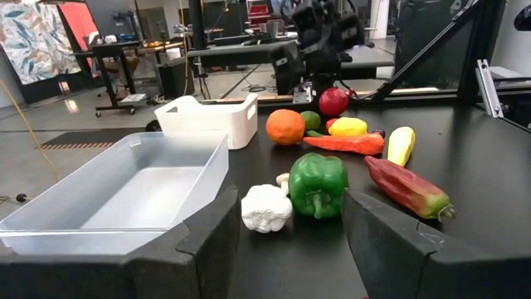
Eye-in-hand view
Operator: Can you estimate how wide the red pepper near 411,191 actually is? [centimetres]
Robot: 4.2 centimeters
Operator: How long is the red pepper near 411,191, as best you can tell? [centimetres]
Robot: 13.1 centimeters
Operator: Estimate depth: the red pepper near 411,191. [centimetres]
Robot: 32.3 centimeters
